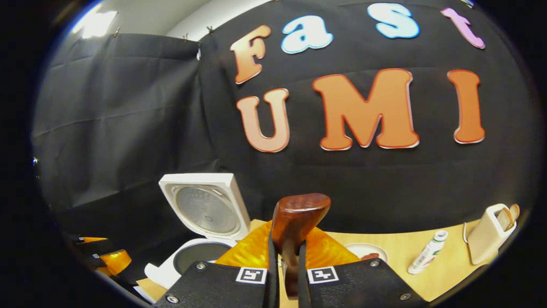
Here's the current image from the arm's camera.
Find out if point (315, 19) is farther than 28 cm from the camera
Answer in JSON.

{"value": true}

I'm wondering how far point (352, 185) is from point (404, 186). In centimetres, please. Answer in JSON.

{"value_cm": 17.8}

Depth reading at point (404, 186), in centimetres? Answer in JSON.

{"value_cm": 41.5}

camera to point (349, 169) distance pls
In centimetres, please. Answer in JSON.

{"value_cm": 50.2}

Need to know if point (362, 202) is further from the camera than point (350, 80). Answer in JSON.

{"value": true}

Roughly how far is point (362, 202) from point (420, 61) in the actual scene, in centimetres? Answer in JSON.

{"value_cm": 52.8}

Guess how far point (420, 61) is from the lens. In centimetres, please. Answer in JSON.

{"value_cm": 26.3}

